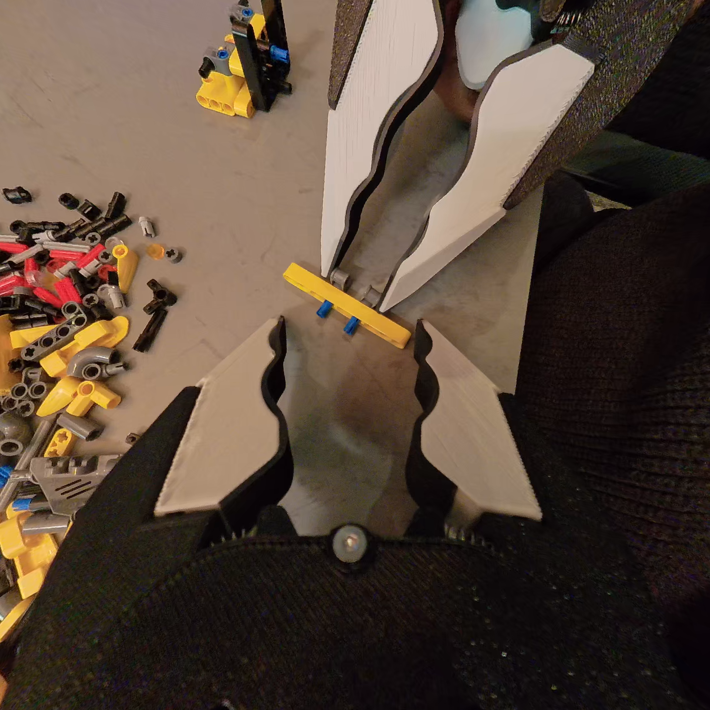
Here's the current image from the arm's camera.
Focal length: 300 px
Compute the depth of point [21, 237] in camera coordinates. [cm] 15.1 centimetres
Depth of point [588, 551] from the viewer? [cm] 5.5 centimetres
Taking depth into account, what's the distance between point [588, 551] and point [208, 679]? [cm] 6.4 centimetres
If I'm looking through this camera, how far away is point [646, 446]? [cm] 11.7 centimetres
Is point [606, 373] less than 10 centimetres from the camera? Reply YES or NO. NO
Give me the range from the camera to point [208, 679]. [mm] 38 millimetres
